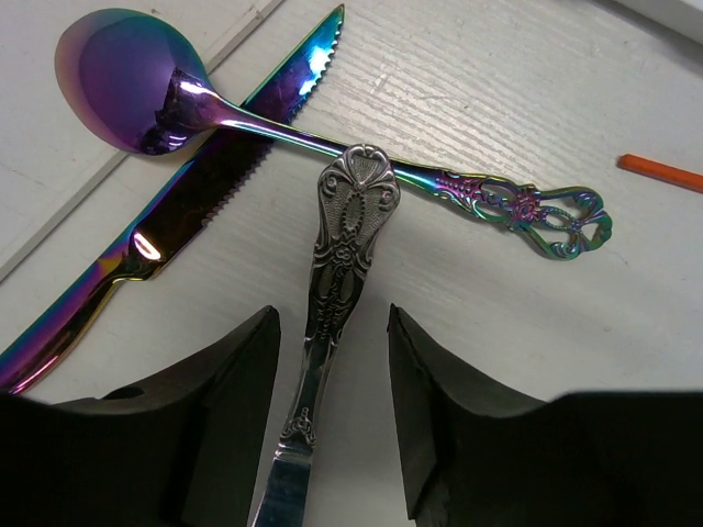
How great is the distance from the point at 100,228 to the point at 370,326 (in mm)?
108

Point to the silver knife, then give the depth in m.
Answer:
[334, 276], 0.143 m

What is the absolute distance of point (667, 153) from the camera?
14.5cm

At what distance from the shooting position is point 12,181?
0.160m

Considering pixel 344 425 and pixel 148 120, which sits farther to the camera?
pixel 344 425

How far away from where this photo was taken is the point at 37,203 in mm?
161

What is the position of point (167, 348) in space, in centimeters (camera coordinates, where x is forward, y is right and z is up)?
(16.8, -7.2, -3.1)

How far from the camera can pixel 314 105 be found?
14.9 cm

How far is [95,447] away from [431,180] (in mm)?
118

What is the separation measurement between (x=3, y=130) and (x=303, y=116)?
11.1 centimetres

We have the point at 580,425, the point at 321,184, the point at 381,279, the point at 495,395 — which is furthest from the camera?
the point at 381,279

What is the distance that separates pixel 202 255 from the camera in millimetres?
161

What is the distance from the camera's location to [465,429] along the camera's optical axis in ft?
0.166

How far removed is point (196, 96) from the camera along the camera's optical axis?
0.137 metres

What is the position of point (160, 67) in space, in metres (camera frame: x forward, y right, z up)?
(0.136, -0.061, 0.065)

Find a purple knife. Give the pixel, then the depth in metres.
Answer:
[209,188], 0.153 metres

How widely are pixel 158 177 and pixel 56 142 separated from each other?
0.040 meters

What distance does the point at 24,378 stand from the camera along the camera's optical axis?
0.169 meters
